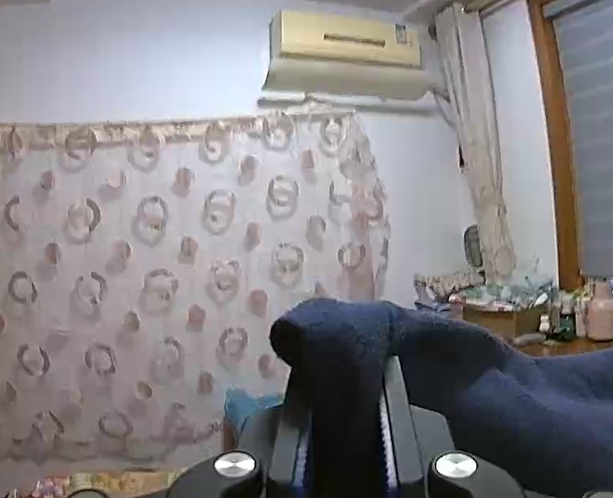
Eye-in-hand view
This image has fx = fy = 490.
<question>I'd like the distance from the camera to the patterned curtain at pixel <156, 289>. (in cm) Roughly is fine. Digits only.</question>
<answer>212</answer>
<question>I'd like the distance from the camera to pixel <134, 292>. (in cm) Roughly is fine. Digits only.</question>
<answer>208</answer>
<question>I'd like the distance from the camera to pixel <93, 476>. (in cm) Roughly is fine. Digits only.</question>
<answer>138</answer>
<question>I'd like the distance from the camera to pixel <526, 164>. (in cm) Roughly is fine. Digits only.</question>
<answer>223</answer>
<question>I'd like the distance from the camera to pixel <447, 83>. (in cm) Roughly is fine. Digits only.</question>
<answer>246</answer>
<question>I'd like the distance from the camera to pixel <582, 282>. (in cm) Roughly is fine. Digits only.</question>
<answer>203</answer>
